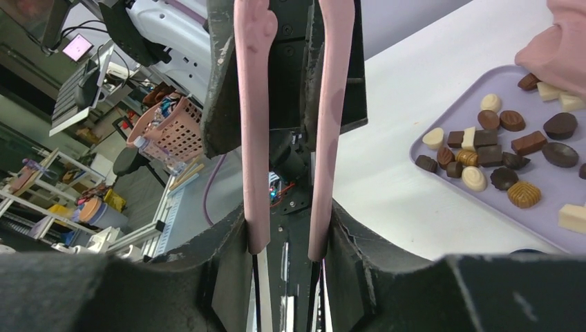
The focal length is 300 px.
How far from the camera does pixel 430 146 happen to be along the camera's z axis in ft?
1.524

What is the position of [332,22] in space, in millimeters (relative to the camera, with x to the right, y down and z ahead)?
(12, -43, 88)

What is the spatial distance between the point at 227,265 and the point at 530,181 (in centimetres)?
42.4

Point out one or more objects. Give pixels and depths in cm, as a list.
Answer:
- lilac tray (492, 197): 38.0 cm

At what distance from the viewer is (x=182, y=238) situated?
0.766m

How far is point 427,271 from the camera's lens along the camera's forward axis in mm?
39

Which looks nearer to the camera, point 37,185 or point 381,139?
point 381,139

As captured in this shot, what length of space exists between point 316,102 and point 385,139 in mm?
475

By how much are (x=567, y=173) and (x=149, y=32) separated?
521mm

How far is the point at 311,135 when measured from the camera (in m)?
0.104

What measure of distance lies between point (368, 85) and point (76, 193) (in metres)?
4.716

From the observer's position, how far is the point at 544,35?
1.357 feet

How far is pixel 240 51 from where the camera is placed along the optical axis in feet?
0.328

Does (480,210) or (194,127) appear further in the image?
(194,127)

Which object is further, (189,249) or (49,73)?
(49,73)

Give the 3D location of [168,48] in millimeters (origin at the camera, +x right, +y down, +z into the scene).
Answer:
(-173, -167, 419)

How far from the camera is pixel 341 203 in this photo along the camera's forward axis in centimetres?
52.7

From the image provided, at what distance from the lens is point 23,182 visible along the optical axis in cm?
365.7
